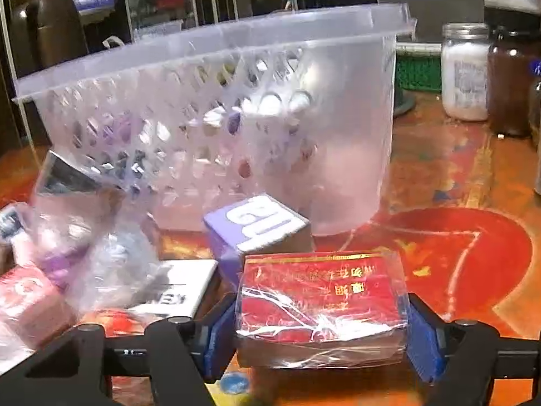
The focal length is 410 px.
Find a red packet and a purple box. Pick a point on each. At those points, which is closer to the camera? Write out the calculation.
Red packet: at (325, 308), depth ~ 12.7 cm
Purple box: at (257, 225), depth ~ 19.6 cm
Compare the depths: 12.7 < 19.6
Closer to the camera: red packet
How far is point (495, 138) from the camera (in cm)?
38.5
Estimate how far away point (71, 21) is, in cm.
58.4
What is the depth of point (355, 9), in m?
0.17
